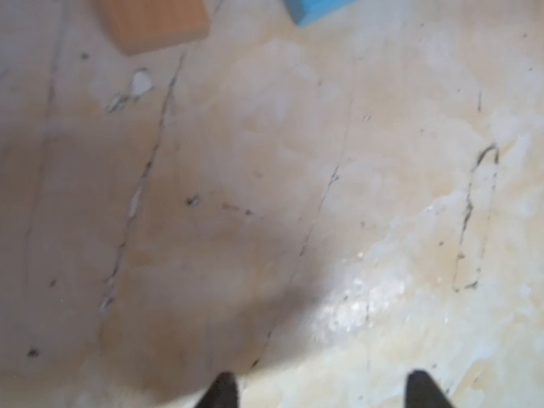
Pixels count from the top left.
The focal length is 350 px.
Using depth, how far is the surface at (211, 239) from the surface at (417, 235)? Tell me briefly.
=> Roughly 76 mm in a straight line.
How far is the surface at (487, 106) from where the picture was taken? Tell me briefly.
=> Somewhere near 130 mm.
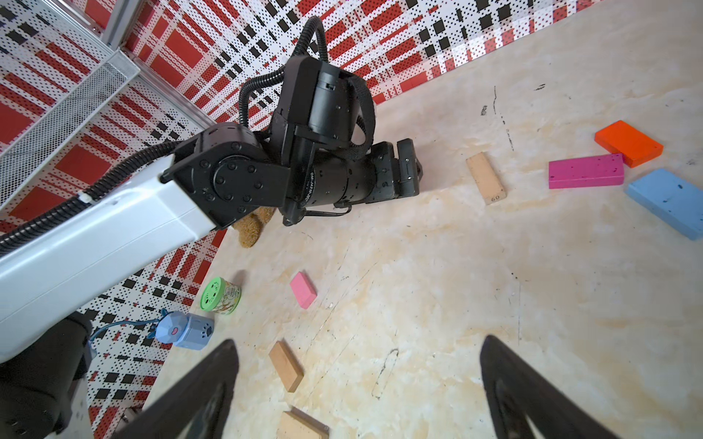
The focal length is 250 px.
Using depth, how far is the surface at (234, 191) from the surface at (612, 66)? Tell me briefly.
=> Roughly 480 mm in a straight line.
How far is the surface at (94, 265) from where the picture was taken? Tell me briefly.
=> Somewhere near 187 mm.
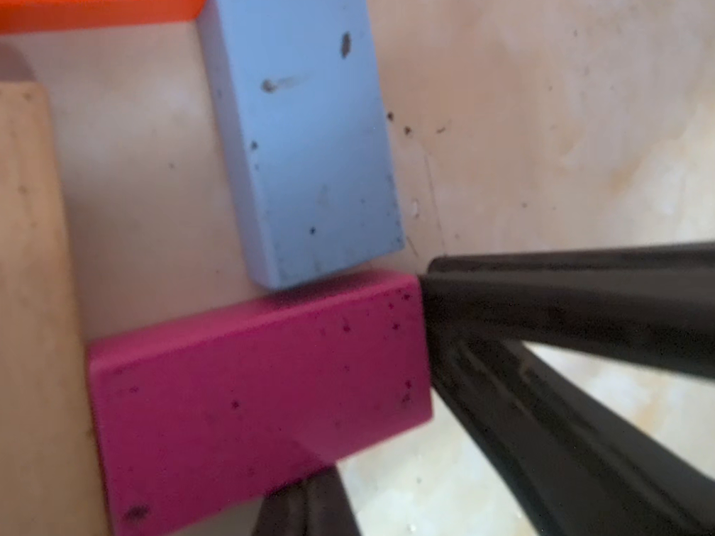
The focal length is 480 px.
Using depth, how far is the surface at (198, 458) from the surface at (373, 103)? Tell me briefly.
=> Roughly 64 mm in a straight line.
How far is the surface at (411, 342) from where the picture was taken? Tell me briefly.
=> Somewhere near 96 mm.
